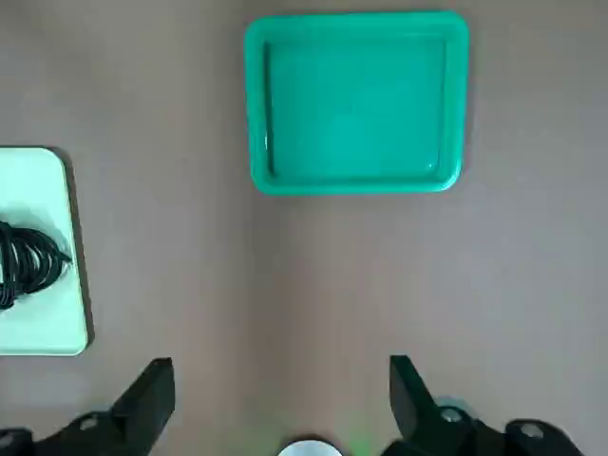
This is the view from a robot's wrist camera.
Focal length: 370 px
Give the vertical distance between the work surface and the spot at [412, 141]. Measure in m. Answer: 0.000m
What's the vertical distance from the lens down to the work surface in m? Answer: 0.616m
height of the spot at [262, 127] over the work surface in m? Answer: 0.018m
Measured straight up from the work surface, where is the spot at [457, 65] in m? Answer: 0.016m
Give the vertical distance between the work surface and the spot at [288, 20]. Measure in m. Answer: 0.022m
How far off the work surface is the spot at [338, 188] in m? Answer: 0.021m
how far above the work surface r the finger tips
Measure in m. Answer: 0.476m
